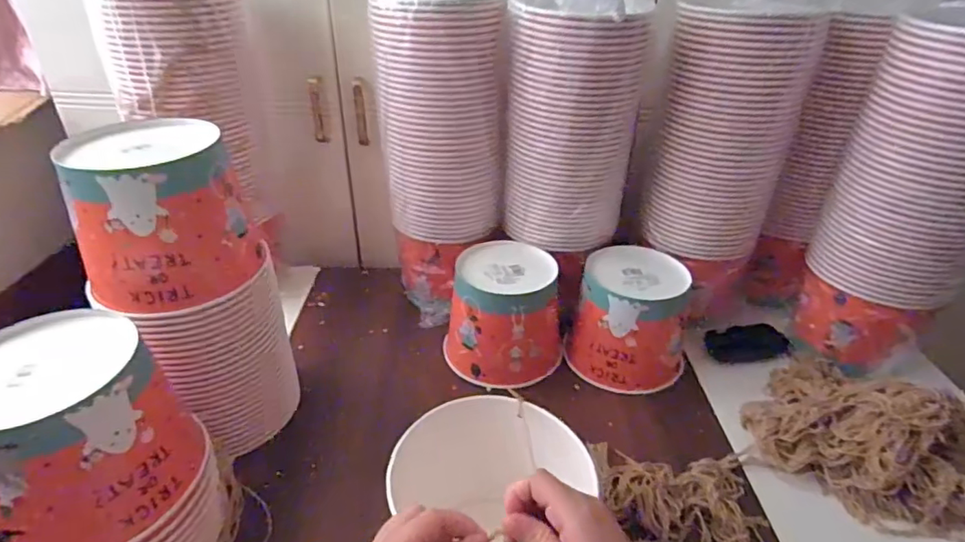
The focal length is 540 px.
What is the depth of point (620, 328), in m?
0.65
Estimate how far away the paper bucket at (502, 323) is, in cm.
71.2
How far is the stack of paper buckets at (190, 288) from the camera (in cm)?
55.0
